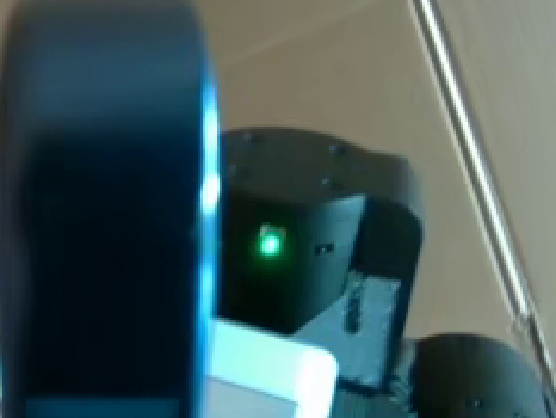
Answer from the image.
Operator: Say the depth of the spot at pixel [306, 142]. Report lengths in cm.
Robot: About 26.3 centimetres
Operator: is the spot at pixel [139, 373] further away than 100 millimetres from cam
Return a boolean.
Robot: False
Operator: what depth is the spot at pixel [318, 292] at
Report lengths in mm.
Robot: About 234 millimetres
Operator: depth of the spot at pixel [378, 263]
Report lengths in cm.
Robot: About 23.8 centimetres
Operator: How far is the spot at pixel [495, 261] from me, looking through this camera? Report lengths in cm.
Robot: About 92.1 centimetres
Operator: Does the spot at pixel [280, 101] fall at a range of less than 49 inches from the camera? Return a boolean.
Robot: True
